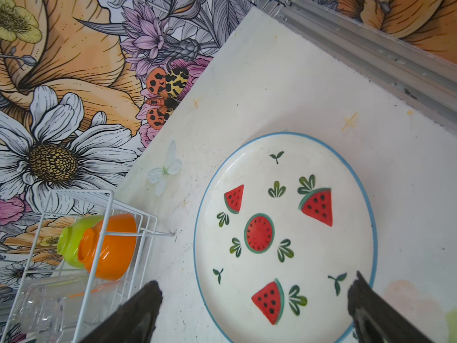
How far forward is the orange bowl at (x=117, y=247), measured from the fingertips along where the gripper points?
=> Around 19.1 cm.
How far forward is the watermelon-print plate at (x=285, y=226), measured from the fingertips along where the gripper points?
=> Around 9.5 cm.
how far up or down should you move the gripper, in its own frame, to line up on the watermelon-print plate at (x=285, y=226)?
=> Down by 4.1 cm.
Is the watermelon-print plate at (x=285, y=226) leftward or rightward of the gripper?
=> Right.
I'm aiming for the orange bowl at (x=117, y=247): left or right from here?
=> Left.
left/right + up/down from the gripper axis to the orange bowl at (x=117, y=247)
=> Left by 23.3 cm; down by 15.7 cm.
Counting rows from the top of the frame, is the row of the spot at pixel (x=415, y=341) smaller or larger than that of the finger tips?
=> Larger.
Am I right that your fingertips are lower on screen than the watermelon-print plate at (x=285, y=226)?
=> Yes.
